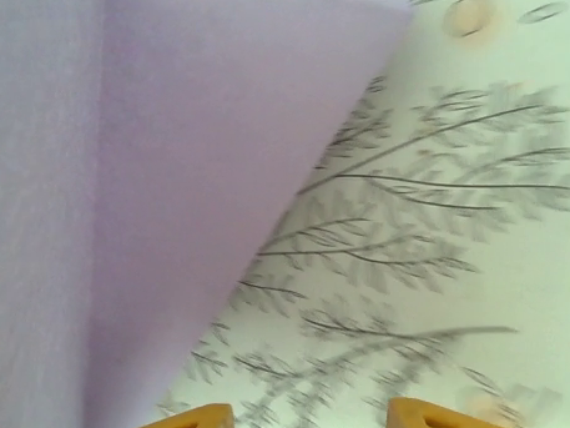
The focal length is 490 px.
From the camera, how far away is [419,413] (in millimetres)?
81

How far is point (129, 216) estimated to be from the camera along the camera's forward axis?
0.129 meters

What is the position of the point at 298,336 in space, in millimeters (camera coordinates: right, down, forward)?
(4, 34, 134)

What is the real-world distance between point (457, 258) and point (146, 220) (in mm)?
78

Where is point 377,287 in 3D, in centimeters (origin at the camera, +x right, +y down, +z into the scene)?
(2.3, 1.9, 12.2)

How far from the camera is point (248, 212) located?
12.9cm

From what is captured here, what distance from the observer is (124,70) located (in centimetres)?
12.2

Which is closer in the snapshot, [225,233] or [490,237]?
[490,237]

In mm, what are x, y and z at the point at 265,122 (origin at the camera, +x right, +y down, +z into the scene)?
(-5, -22, 123)

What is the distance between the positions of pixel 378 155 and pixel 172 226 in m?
0.056

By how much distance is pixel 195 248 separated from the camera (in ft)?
0.433

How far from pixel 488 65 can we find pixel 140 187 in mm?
87

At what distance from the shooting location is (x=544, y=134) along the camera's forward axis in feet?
0.334

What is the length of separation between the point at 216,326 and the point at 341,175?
0.199ft

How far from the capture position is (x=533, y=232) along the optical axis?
104 millimetres

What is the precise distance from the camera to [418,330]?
118 millimetres

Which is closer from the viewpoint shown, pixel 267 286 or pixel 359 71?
pixel 359 71

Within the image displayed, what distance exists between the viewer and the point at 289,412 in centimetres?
13.7

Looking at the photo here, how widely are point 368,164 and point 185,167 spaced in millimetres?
46

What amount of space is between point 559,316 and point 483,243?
0.022 m

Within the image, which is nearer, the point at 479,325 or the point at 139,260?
the point at 479,325
